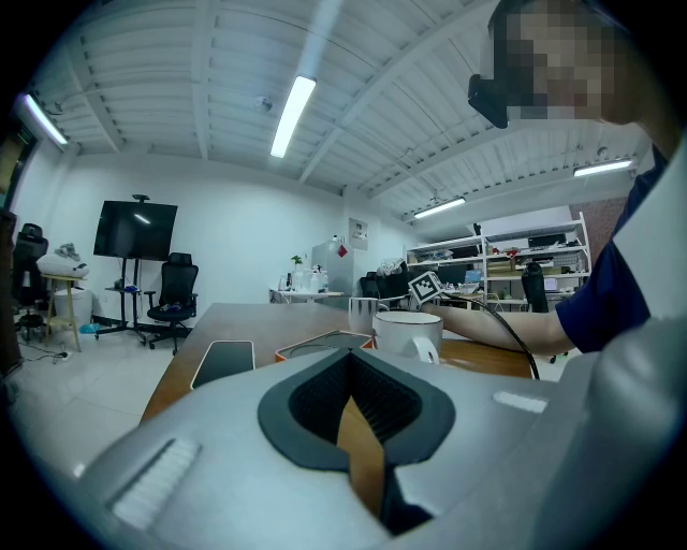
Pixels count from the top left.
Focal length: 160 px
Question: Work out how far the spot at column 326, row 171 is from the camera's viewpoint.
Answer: 9.2 feet

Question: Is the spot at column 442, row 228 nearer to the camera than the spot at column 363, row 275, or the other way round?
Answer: the spot at column 363, row 275

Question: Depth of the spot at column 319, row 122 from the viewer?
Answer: 5.6 feet

